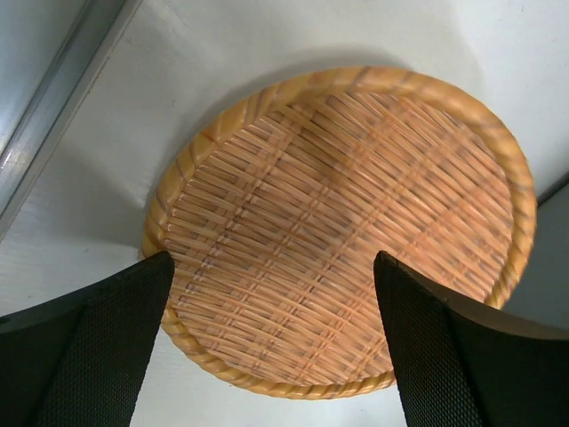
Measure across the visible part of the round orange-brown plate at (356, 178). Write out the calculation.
Real size: about 17.4 cm
Edges: (172, 342), (496, 116)
Size in pixels = sqrt((496 - 172)^2 + (342 - 116)^2) = 395 px
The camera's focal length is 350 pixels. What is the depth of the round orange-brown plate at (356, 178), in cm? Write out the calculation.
Depth = focal length * real size / size in pixels = 350 * 17.4 / 395 = 15.4 cm
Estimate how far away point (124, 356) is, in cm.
10.5
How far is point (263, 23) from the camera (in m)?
0.116
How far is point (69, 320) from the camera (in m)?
0.079
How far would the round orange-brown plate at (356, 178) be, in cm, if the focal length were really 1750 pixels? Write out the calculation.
Depth = focal length * real size / size in pixels = 1750 * 17.4 / 395 = 77.1 cm
